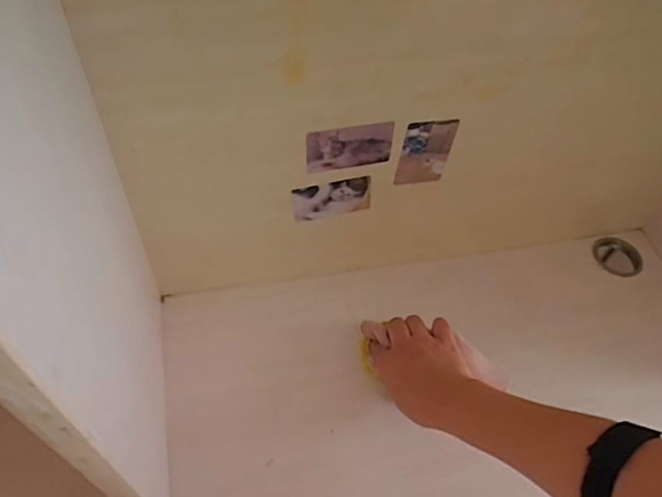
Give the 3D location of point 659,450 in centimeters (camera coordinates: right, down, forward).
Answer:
(21.2, 13.0, 34.6)

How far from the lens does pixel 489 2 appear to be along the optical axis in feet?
1.388

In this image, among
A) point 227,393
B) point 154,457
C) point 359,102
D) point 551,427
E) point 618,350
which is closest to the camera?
point 551,427

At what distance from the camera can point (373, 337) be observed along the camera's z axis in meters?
0.611

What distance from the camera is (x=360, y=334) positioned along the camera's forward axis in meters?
0.622

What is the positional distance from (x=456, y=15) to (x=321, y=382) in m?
0.394

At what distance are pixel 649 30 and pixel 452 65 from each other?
7.68 inches

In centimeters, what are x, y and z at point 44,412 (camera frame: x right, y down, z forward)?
(-13.0, 7.4, 24.3)

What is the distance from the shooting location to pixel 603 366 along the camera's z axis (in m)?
0.644

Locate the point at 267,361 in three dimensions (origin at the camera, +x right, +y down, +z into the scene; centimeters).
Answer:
(-7.2, 12.9, 61.5)

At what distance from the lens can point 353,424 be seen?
57.2 centimetres

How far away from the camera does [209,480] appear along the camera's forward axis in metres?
0.528

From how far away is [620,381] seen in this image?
634 millimetres

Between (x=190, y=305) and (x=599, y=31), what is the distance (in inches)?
20.26

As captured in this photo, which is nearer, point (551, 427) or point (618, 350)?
point (551, 427)

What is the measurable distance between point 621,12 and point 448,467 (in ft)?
1.487

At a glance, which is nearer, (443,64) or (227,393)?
(443,64)

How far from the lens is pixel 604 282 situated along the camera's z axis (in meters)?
0.714

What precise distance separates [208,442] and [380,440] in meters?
0.178

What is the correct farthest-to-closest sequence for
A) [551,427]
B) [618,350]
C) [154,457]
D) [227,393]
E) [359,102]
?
[618,350] > [227,393] > [154,457] > [359,102] > [551,427]

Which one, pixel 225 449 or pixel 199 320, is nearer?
pixel 225 449

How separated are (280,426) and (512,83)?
0.413m

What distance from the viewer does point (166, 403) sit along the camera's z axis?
57.1cm
